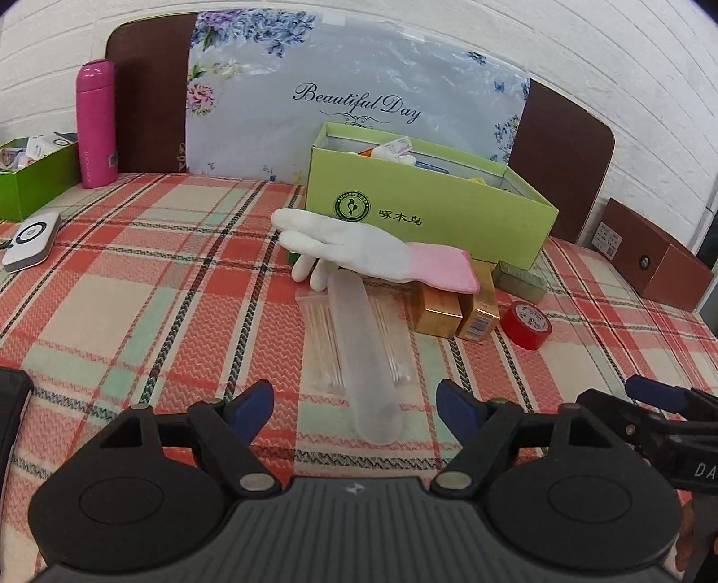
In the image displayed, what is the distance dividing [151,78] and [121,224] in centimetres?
25.3

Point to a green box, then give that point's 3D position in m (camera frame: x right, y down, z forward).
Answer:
[431, 211], at (0.079, -0.095, 0.329)

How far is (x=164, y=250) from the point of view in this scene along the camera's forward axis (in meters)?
0.27

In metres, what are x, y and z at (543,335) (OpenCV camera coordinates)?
(0.165, 0.028, 0.259)

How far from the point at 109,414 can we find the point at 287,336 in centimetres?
13.1

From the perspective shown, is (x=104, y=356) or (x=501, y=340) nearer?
(x=104, y=356)

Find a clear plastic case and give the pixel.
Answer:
(364, 354)

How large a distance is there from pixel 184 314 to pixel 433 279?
0.19 meters

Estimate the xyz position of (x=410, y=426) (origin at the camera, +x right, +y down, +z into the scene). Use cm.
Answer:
(3.3, 7.3, 18.7)

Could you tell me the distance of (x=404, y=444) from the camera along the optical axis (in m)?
0.18

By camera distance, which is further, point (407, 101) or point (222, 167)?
point (222, 167)

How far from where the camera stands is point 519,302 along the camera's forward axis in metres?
0.28

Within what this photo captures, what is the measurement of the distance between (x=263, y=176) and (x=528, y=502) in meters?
0.49

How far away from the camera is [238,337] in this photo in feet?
0.71

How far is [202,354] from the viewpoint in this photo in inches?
7.82

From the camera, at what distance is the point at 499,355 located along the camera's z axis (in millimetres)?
251

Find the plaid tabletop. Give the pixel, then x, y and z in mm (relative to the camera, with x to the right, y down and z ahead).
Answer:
(135, 278), at (-182, -21, 234)

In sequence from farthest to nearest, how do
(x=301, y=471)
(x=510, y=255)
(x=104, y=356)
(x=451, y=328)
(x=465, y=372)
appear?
(x=510, y=255) → (x=451, y=328) → (x=465, y=372) → (x=104, y=356) → (x=301, y=471)

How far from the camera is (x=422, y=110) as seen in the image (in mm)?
400

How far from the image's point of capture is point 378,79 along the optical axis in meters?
0.37

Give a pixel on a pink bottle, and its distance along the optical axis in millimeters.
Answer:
(95, 123), 313 millimeters
